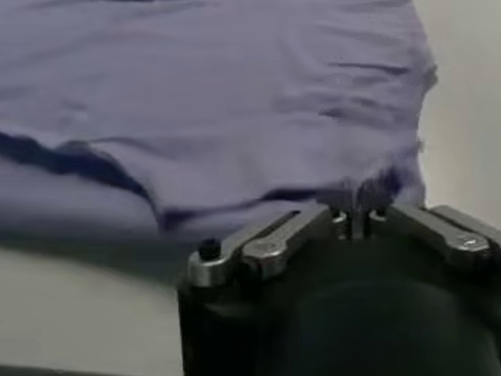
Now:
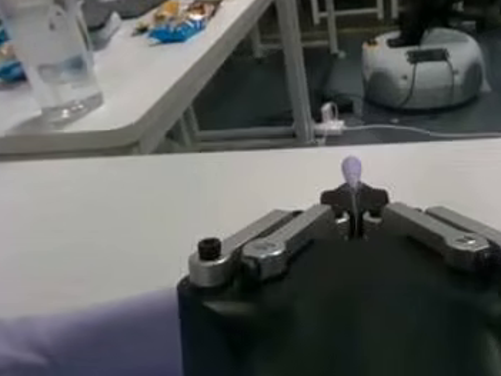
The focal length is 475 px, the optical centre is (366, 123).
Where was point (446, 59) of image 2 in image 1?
out of view
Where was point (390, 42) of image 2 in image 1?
out of view
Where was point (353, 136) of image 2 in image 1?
out of view
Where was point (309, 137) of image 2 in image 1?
out of view
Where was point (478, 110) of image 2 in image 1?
out of view
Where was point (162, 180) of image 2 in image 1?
out of view
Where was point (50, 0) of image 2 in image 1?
out of view
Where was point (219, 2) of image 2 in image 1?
out of view
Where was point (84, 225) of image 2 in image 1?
out of view
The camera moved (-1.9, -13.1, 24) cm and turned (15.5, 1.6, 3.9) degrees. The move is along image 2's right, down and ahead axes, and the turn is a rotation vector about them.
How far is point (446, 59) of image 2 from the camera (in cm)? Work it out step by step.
Match in image 1: out of view, so can't triangulate
Estimated depth: about 208.7 cm
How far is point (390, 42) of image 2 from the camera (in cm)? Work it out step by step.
Match in image 1: out of view, so can't triangulate
Estimated depth: about 230.9 cm
